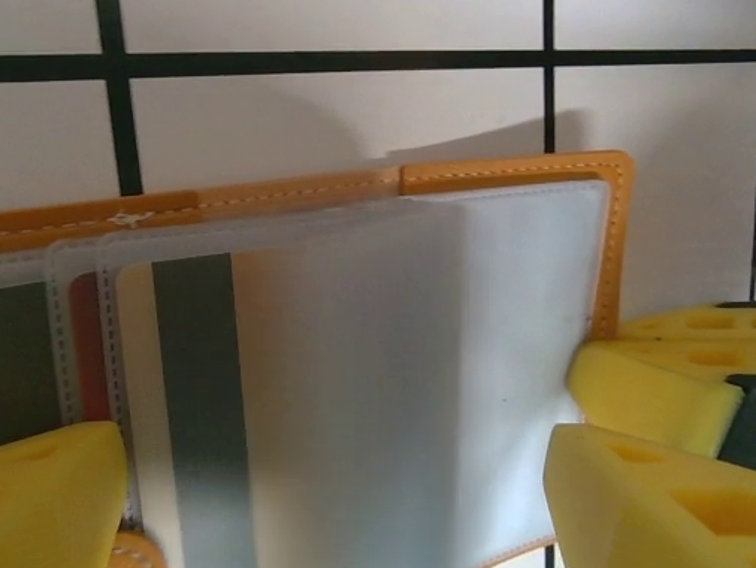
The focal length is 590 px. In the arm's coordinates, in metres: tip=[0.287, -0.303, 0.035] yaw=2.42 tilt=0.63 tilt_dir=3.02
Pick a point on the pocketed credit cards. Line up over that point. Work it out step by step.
Pocketed credit cards: pixel (203, 383)
Spot straight below the gripper: (294, 417)
Offset right in the image ≈ -0.016 m
Offset up in the image ≈ 0.010 m
Image right, in the arm's axes = (cos(yaw), sin(yaw)) = (cos(2.42), sin(2.42)) = (-0.751, 0.661)
Image up, in the arm's axes = (-sin(yaw), cos(yaw)) = (-0.661, -0.751)
Move = offset right × image right + offset up × image up = -0.016 × (-0.751, 0.661) + 0.010 × (-0.661, -0.751) = (0.005, -0.018) m
New position = tip + move = (0.287, -0.303) + (0.005, -0.018) = (0.292, -0.321) m
Distance to move = √(0.005² + (-0.018)²) = 0.019 m
Lined up to begin with (within 0.02 m)? 0.019 < 0.02, so yes
